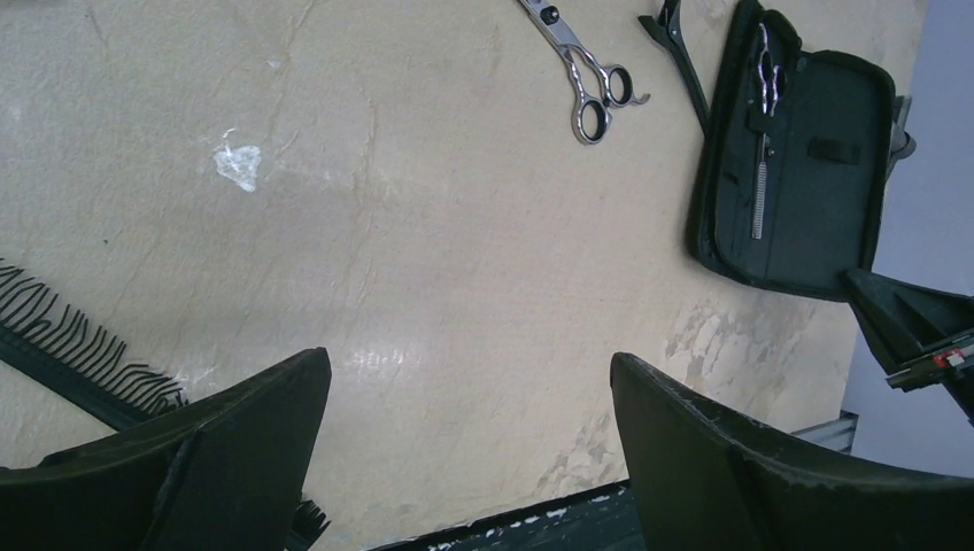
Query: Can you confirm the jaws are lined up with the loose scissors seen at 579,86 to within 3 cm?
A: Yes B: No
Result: B
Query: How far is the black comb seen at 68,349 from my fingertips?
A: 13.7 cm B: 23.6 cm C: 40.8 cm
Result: A
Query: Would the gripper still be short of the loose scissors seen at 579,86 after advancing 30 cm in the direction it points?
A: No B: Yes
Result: A
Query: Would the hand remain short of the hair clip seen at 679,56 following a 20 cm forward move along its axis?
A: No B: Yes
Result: B
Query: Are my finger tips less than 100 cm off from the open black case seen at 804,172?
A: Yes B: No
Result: A
